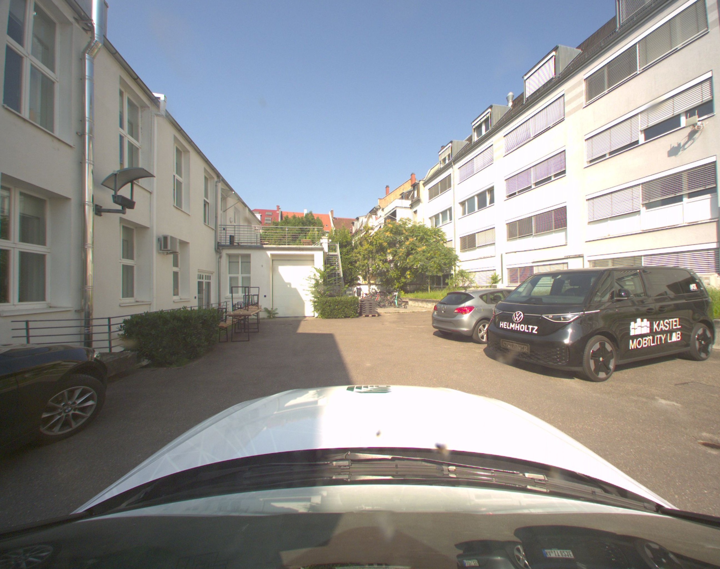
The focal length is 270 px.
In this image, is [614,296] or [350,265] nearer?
[614,296]

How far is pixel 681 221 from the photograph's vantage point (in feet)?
34.6

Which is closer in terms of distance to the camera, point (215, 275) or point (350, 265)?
point (215, 275)

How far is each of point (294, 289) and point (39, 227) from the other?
35.0ft

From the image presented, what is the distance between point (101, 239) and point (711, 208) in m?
19.6

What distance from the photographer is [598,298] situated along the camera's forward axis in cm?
458

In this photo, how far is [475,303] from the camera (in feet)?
24.1

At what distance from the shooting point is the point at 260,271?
15105 millimetres

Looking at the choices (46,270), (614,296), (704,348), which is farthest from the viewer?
(46,270)

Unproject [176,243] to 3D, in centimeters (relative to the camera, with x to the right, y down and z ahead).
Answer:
(-680, -139, 973)

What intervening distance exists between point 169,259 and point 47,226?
404 centimetres

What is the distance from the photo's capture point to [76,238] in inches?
241

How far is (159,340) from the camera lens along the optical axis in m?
5.16

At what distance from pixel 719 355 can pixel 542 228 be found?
633 inches

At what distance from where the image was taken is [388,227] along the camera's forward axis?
75.1 ft

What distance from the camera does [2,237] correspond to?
4.66m

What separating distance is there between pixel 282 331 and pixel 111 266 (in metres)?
4.95

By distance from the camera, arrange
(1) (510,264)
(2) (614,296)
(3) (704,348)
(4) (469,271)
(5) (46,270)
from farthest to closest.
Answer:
(4) (469,271) → (1) (510,264) → (5) (46,270) → (3) (704,348) → (2) (614,296)

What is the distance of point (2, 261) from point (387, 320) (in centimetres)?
1135

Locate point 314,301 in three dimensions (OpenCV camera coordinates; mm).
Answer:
(-3071, 1071, 16246)

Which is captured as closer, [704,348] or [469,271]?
[704,348]

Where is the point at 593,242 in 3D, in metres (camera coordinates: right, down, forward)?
(11.36, -1.98, 13.39)

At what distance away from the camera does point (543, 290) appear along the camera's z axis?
528cm
